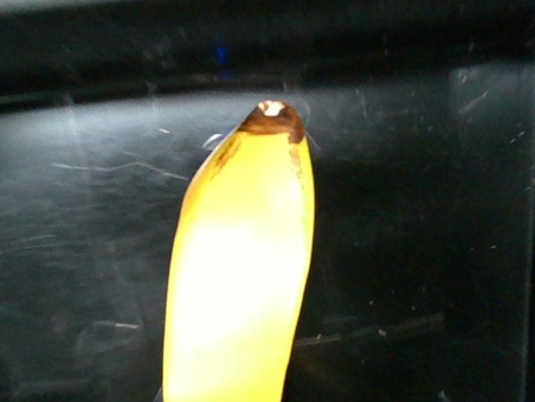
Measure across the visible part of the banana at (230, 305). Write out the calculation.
Physical size ≈ 3.4 cm
Edges: (166, 296), (297, 316)
Size in pixels = √((297 − 166)² + (316 − 296)²) = 133 px
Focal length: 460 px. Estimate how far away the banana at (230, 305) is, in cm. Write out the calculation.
Depth = focal length × physical size ÷ size in pixels = 460 × 3.4 ÷ 133 = 11.8 cm
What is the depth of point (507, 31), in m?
0.169
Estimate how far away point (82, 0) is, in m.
0.119
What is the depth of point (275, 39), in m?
0.156
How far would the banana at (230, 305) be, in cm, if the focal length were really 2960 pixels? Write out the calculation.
Depth = focal length × physical size ÷ size in pixels = 2960 × 3.4 ÷ 133 = 75.7 cm
